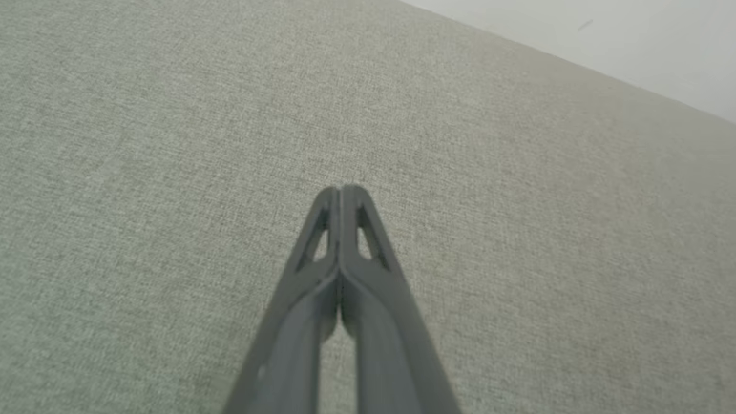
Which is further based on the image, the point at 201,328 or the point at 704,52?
the point at 704,52

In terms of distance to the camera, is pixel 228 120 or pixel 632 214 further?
pixel 632 214

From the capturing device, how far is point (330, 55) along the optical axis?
28.0 centimetres

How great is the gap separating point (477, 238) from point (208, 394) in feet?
0.429

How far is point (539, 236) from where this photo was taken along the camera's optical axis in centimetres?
22.8

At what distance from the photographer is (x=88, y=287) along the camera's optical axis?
0.483 ft

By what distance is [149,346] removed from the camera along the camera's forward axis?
144 millimetres

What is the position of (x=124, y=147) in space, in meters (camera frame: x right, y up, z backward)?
(-0.102, 0.025, -0.185)

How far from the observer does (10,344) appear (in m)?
0.131

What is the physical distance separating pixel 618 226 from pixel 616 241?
0.51 inches

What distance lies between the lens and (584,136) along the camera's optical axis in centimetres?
31.1

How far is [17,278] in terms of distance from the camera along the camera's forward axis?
14.2 cm

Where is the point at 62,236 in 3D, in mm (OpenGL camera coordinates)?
(-108, -11, -154)

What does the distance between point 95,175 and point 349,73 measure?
15.4 centimetres

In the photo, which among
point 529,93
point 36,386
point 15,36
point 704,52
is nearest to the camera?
point 36,386

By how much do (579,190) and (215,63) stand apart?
0.695 feet

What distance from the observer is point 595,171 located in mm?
282

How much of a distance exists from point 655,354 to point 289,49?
24.1 cm

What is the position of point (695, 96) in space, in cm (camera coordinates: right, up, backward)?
(45.7, 15.4, -65.5)

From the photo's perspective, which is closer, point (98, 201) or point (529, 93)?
point (98, 201)

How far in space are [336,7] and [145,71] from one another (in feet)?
0.562

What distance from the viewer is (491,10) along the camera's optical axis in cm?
59.9

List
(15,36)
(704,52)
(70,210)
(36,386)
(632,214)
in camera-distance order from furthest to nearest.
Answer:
(704,52) > (632,214) > (15,36) > (70,210) > (36,386)
